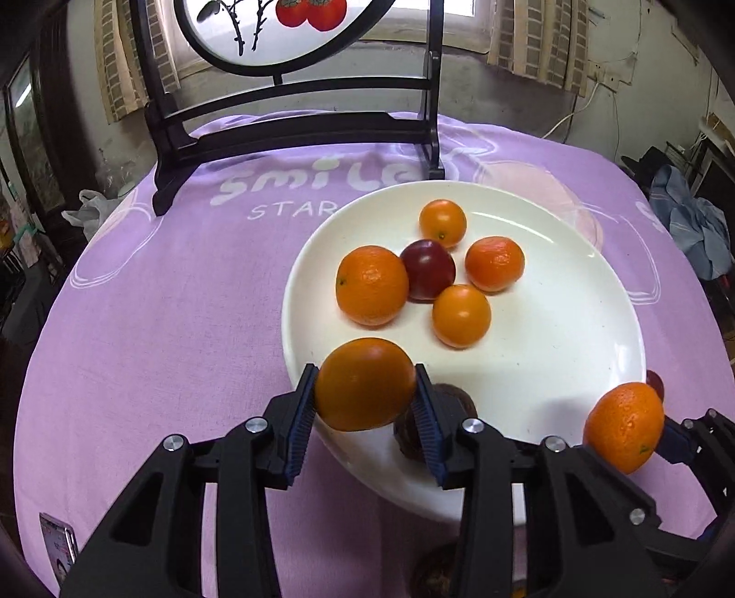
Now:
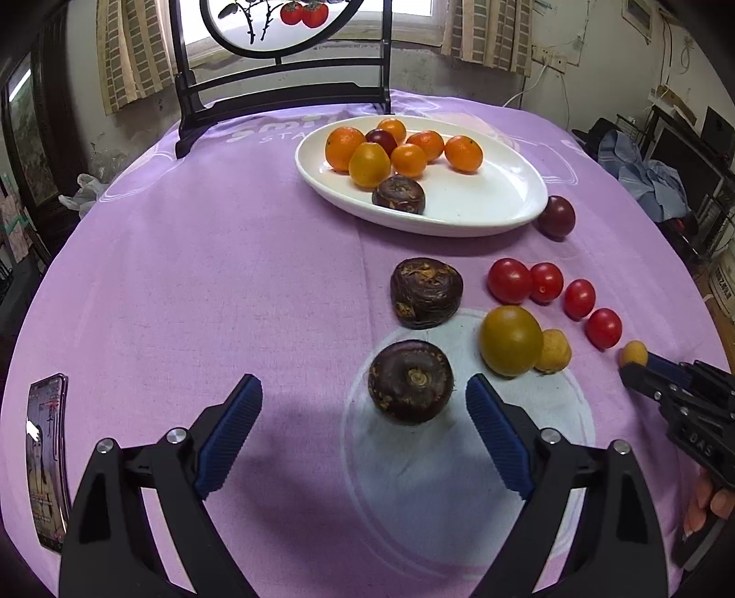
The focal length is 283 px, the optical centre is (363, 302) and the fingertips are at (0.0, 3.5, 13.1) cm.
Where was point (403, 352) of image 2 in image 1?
out of view
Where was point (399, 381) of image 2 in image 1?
out of view
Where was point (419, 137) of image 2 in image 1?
[490, 254]
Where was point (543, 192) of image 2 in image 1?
[641, 365]
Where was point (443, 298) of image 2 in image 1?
out of view
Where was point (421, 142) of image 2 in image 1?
[495, 266]
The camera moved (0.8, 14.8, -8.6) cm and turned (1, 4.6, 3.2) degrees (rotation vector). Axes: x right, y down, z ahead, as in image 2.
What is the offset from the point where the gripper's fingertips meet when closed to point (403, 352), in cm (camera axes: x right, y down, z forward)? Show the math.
In image 1: out of view, so can't triangulate
Depth by eye ≈ 13.7 cm
Right of the camera = (x - centre x) * depth / focal length = (403 - 363) * 13.7 / 283 = 1.9 cm
Down from the camera = (y - centre y) * depth / focal length = (352 - 302) * 13.7 / 283 = 2.4 cm
Offset = (right, down, depth) - fingertips = (1.9, 2.4, 13.7) - (0.0, 3.5, 13.1) = (1.9, -1.1, 0.6) cm
Would closing now pinch that exact spot? maybe
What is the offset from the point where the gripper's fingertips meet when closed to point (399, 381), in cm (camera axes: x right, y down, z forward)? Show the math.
In image 1: out of view, so can't triangulate
Depth by eye ≈ 13.0 cm
Right of the camera = (x - centre x) * depth / focal length = (399 - 363) * 13.0 / 283 = 1.7 cm
Down from the camera = (y - centre y) * depth / focal length = (381 - 302) * 13.0 / 283 = 3.6 cm
Offset = (right, down, depth) - fingertips = (1.7, 3.6, 13.0) - (0.0, 3.5, 13.1) = (1.7, 0.1, -0.1) cm
Would closing now pinch that exact spot? yes
